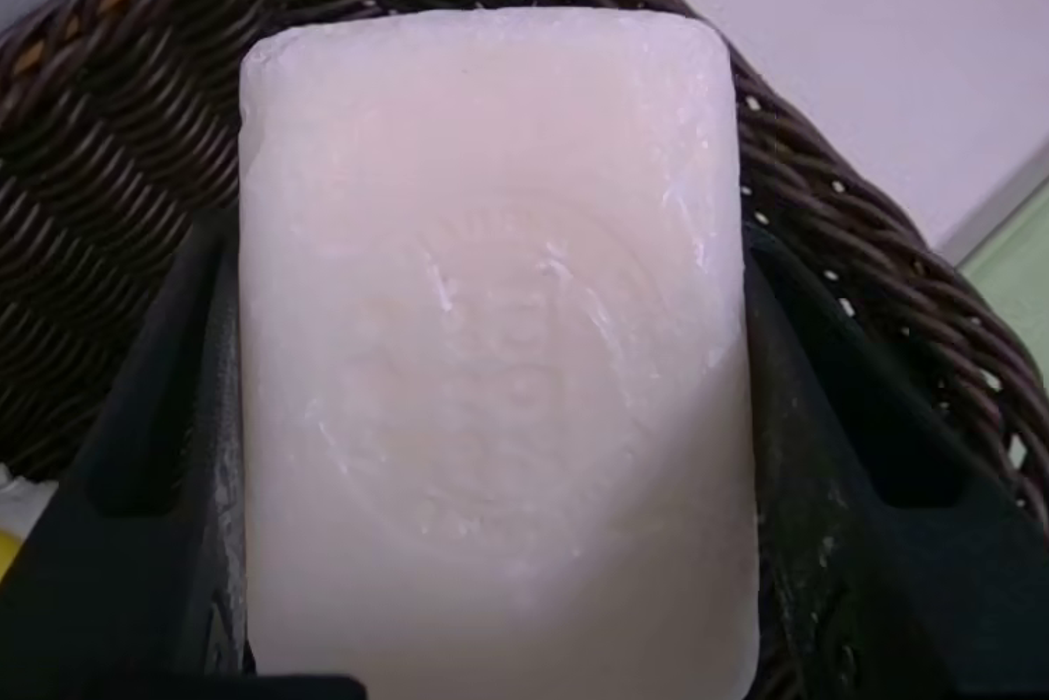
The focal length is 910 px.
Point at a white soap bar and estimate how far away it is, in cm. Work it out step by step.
Position in the image: (501, 423)
Opposite edges: (243, 387), (745, 373)
Span in pixels = sqrt((745 - 243)**2 + (387 - 373)**2) = 502 px
Physical span ~ 6.0 cm
Depth = focal length * physical span / span in pixels = 910 * 6.0 / 502 = 10.9 cm
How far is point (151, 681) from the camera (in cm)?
6.7
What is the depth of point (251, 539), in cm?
10.6
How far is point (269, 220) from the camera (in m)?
0.11
